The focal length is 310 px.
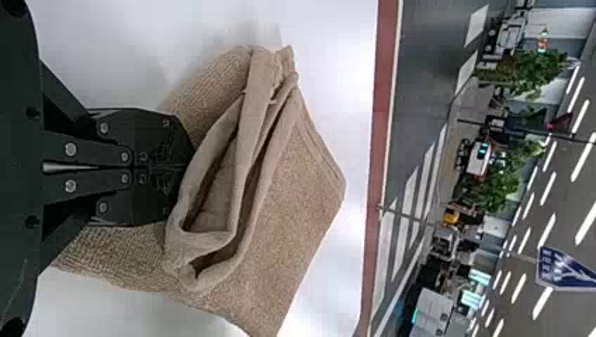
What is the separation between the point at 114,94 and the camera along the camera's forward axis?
184 millimetres

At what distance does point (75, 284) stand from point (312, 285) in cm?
35.4

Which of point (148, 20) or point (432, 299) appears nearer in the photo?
point (148, 20)

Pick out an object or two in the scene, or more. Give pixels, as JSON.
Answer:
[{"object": "blue sign", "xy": [567, 270]}]

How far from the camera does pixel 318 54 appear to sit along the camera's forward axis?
32.4 centimetres

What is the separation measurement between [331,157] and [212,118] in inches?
6.57

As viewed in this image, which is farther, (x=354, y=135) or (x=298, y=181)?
(x=354, y=135)

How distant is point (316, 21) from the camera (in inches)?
12.07

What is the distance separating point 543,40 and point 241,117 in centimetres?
936.5

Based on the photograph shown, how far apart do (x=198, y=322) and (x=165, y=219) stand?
7.04 inches

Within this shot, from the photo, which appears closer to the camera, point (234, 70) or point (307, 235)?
point (234, 70)

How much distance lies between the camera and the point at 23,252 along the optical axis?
104 millimetres

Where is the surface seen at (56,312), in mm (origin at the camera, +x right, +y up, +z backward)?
(-155, -94, -194)

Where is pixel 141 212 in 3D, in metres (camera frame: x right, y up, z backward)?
(-0.087, -0.025, -0.168)

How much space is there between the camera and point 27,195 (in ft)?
0.337

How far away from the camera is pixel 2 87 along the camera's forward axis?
3.70 inches

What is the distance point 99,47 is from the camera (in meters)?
0.170

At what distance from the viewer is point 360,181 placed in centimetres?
54.0
